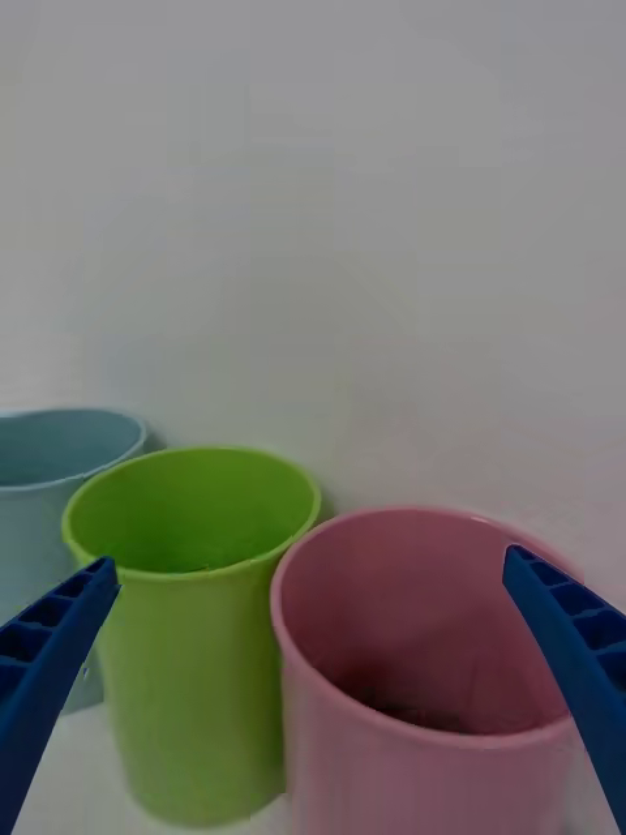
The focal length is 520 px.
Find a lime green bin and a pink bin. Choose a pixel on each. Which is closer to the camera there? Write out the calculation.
Lime green bin: at (189, 656), depth ~ 29.5 cm
Pink bin: at (417, 616), depth ~ 34.6 cm
Comparison: 29.5 < 34.6
Closer: lime green bin
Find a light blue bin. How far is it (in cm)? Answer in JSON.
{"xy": [39, 465], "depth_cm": 49.5}
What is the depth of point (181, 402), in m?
0.448
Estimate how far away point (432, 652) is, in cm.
35.2
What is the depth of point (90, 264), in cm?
45.5
